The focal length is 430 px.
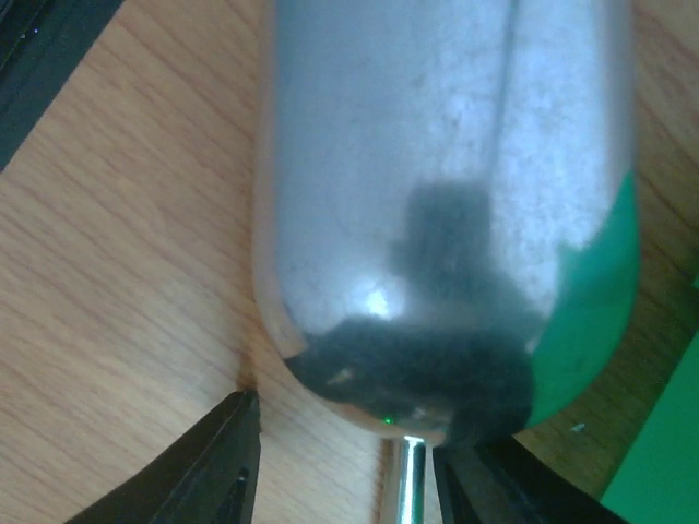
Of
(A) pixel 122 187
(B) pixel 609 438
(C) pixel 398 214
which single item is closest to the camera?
(C) pixel 398 214

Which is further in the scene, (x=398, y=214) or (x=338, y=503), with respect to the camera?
(x=338, y=503)

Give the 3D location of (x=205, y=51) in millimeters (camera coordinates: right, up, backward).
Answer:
(-24, 37, -74)

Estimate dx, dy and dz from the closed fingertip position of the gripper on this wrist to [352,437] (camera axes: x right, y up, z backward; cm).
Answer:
(0.1, -0.6, -0.4)

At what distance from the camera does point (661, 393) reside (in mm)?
97

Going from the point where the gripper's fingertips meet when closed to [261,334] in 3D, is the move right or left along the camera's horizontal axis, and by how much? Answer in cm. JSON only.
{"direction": "left", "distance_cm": 1.8}

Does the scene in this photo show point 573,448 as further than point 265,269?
Yes

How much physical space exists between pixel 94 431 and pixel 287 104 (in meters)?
0.086

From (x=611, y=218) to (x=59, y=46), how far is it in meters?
0.095

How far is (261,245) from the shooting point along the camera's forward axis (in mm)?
70

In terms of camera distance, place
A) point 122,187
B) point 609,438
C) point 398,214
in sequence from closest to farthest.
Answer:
point 398,214, point 122,187, point 609,438

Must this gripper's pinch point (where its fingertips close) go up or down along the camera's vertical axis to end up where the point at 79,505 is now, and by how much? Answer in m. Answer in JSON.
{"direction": "down", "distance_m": 0.025}

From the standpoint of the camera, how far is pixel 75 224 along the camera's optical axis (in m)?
0.082

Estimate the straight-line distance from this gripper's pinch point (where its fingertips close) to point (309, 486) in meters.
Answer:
0.023

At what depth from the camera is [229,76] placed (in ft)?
0.247

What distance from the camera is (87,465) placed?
0.100 metres

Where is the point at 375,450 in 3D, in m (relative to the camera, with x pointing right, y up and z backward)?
(0.007, -0.044, -0.101)

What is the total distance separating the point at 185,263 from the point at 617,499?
0.113 m

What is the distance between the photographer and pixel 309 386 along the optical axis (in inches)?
2.82

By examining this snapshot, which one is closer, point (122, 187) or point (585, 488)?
point (122, 187)

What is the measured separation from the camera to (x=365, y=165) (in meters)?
0.060

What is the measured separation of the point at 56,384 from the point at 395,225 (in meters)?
0.084

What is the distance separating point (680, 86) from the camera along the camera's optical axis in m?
0.077

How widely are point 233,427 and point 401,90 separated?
62 millimetres

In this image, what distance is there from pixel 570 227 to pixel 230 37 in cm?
6.3

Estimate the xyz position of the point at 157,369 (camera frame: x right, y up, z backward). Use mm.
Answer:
(-41, -23, -93)

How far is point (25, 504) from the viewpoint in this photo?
0.103 meters
